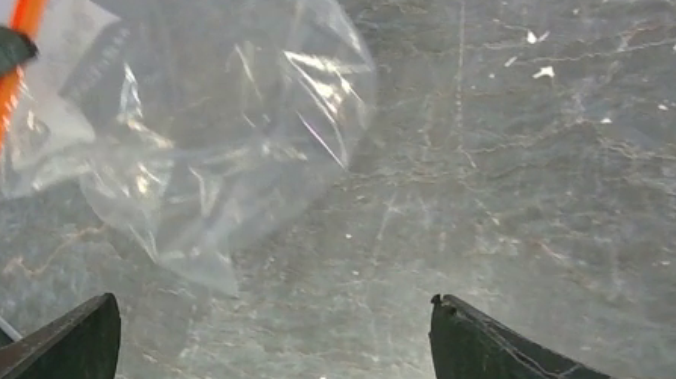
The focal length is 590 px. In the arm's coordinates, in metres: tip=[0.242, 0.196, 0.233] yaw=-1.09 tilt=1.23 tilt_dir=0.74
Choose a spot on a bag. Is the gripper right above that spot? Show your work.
Bag: pixel (197, 86)
Going straight down, the gripper lands at: (510, 349)
Gap right in the image ~ -0.240 m
Gap up in the image ~ 0.234 m
Image right, in the arm's axes = (cos(yaw), sin(yaw)) = (cos(-1.09), sin(-1.09)) = (0.462, -0.887)
Image up, in the arm's axes = (-sin(yaw), cos(yaw)) = (0.887, 0.462)
Move = gap right * image right + gap up * image up = -0.240 * (0.462, -0.887) + 0.234 * (0.887, 0.462) = (0.097, 0.321) m
Target = tip + move = (0.242, 0.196) + (0.097, 0.321) = (0.339, 0.517) m
Distance to move = sqrt(0.097**2 + 0.321**2) = 0.335 m
Lined up (within 0.02 m)? 0.335 >= 0.02, so no
